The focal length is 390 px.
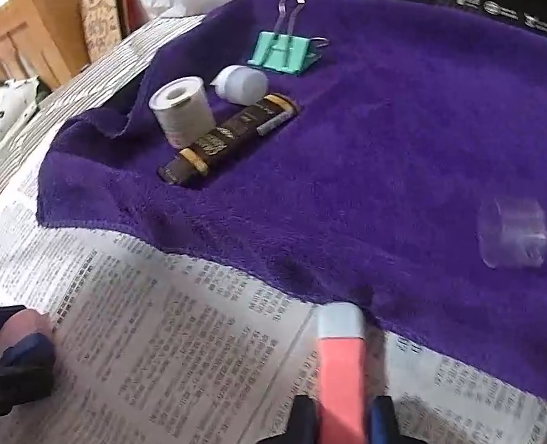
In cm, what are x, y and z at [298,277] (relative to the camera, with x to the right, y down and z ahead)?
(0.8, 1.9, 13.0)

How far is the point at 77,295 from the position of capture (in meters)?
0.17

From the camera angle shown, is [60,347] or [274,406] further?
[60,347]

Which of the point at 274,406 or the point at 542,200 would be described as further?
the point at 542,200

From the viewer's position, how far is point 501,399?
10.3 cm

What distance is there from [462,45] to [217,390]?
0.24 meters

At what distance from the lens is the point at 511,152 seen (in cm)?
16.4

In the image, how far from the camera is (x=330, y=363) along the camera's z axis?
0.379 feet

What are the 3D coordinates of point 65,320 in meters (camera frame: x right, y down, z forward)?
(-0.105, 0.042, 0.167)

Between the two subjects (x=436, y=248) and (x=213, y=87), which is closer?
(x=436, y=248)

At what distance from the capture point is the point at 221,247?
0.481 ft

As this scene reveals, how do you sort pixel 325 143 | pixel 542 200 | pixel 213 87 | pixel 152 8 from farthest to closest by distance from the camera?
pixel 152 8 → pixel 213 87 → pixel 325 143 → pixel 542 200

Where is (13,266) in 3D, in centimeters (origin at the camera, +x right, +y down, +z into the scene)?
(-16.6, 1.6, 20.2)

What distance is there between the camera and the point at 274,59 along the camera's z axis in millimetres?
244

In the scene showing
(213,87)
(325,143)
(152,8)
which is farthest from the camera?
(152,8)

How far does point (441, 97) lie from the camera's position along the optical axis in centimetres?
19.9

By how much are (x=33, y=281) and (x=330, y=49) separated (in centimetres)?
23.9

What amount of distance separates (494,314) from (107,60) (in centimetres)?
42.4

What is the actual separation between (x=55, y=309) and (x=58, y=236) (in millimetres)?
51

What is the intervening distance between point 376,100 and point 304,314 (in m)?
0.13

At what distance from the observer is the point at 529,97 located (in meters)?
0.19

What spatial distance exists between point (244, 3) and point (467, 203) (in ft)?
0.78

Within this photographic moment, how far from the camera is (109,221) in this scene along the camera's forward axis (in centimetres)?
19.0
